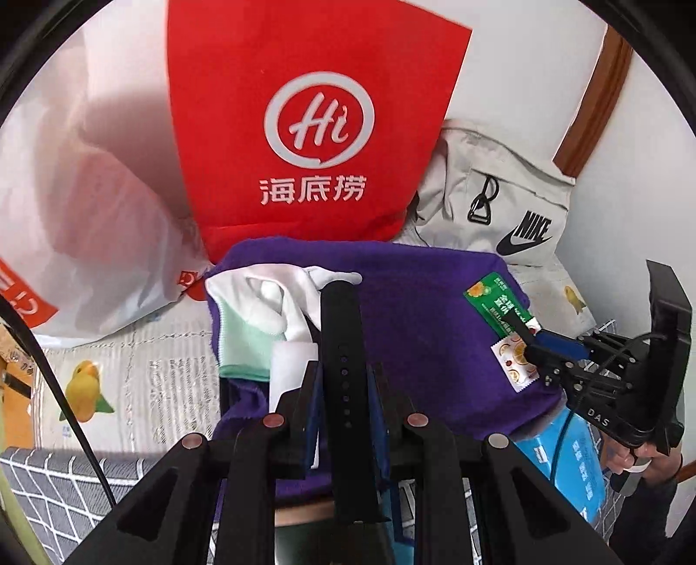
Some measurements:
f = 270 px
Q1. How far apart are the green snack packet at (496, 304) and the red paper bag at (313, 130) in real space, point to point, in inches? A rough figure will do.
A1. 11 in

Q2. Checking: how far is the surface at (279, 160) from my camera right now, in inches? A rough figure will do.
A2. 7 in

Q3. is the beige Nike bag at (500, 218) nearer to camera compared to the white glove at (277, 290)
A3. no

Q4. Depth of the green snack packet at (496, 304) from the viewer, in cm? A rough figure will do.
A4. 29 cm

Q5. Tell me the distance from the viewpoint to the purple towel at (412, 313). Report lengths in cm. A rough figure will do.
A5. 28 cm

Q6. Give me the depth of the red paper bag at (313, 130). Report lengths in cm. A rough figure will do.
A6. 17 cm

